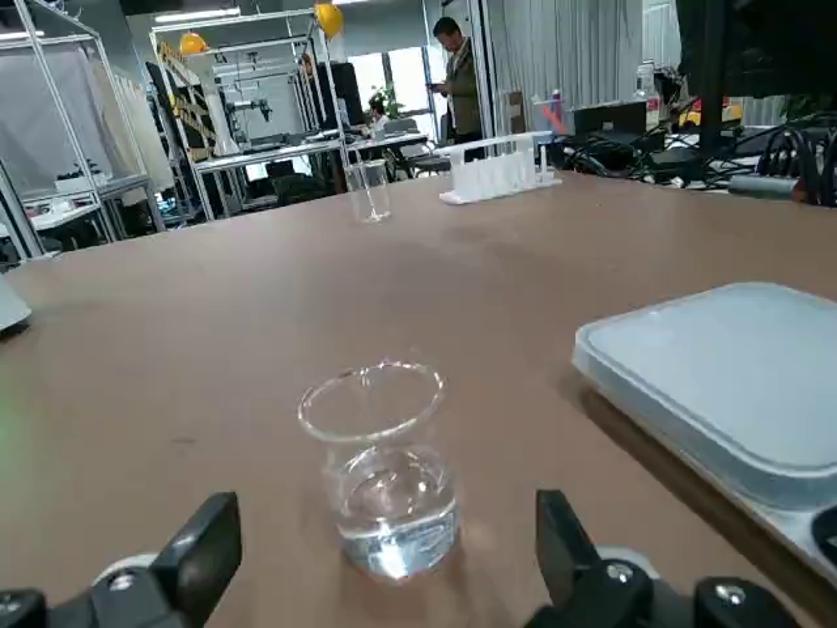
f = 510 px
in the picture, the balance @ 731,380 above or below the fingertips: Above.
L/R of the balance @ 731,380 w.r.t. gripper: Right.
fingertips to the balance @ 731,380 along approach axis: 7.7 cm.
